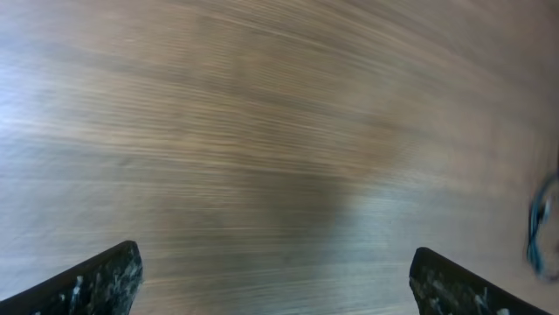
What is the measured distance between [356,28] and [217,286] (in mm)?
247

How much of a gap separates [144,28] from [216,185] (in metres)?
0.11

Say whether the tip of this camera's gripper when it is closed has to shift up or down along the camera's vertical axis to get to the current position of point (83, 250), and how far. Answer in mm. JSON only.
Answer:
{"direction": "down", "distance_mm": 23}

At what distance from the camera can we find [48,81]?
161 millimetres

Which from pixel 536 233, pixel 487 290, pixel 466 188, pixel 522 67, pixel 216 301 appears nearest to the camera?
pixel 487 290

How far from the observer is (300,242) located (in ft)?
0.79

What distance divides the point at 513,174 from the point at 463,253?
0.14 metres

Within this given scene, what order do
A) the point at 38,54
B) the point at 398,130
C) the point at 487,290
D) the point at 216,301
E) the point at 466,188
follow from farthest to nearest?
the point at 466,188
the point at 398,130
the point at 216,301
the point at 38,54
the point at 487,290

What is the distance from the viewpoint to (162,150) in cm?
18.9

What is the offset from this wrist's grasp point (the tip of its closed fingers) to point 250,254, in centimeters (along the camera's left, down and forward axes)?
(2.2, 4.1, 12.6)

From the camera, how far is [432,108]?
30.4cm

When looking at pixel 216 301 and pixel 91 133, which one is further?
pixel 216 301

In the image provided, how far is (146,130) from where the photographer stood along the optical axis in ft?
0.61

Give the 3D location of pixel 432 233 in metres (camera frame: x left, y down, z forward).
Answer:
(-0.170, 0.084, 0.315)

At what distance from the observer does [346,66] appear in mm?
252

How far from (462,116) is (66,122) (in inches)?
14.81

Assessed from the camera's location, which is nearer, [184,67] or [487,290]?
[487,290]

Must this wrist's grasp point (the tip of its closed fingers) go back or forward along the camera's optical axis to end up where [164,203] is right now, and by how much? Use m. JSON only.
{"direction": "forward", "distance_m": 0.097}

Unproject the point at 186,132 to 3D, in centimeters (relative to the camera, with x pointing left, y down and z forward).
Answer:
(6.5, -1.8, 19.6)

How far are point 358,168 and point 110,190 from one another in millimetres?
200

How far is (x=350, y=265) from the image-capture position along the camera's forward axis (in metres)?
0.27

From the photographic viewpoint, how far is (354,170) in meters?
0.26

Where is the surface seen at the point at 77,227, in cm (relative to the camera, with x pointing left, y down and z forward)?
(12.3, 4.2, 17.1)

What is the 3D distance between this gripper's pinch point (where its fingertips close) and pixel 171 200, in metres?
0.12

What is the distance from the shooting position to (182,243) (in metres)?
0.20

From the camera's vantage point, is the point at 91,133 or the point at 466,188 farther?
the point at 466,188

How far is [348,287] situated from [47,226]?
23.9 centimetres
